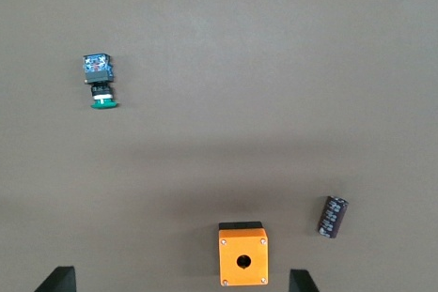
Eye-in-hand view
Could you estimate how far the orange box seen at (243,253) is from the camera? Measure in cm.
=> Depth: 55 centimeters.
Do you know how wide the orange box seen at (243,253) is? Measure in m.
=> Approximately 0.07 meters.
